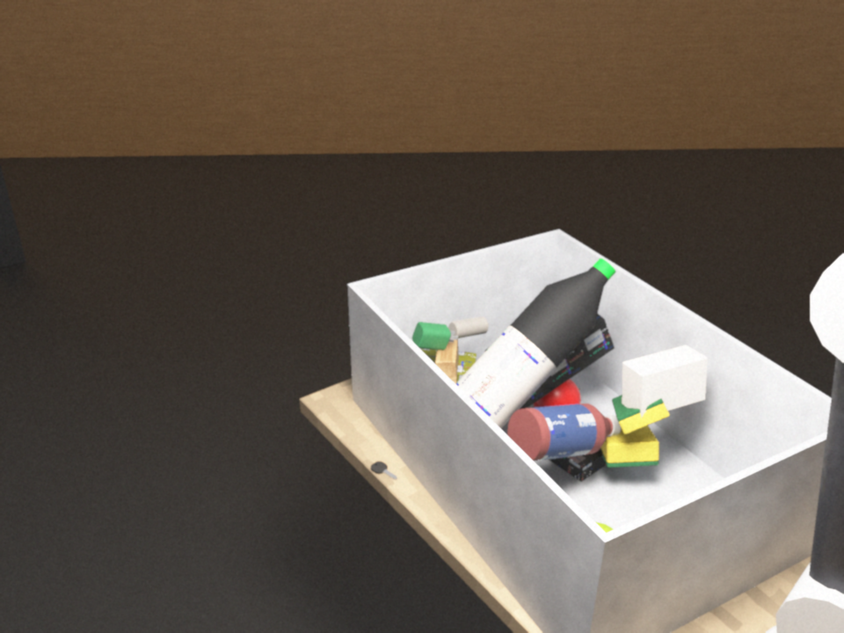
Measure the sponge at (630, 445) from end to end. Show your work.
True span ≈ 7.8 cm
Opposite edges: (600, 447), (657, 445)
Span in pixels = √((657 - 600)² + (447 - 445)²) = 57 px
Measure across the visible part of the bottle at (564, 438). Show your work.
True span ≈ 6.8 cm
Opposite edges: (561, 405), (567, 457)
Span in pixels = √((567 - 561)² + (457 - 405)²) = 52 px
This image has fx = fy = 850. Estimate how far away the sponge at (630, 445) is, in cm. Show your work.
Distance = focal length · true span / span in pixels = 850 · 7.8 / 57 = 116.3 cm
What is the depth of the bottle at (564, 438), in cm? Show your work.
Distance = focal length · true span / span in pixels = 850 · 6.8 / 52 = 111.2 cm
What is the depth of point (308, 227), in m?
3.81
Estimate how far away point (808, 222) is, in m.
3.89
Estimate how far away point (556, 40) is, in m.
4.36
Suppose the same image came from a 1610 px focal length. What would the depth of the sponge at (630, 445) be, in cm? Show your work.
Distance = focal length · true span / span in pixels = 1610 · 7.8 / 57 = 220.3 cm
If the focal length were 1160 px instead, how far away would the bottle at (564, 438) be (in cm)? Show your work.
Distance = focal length · true span / span in pixels = 1160 · 6.8 / 52 = 151.7 cm
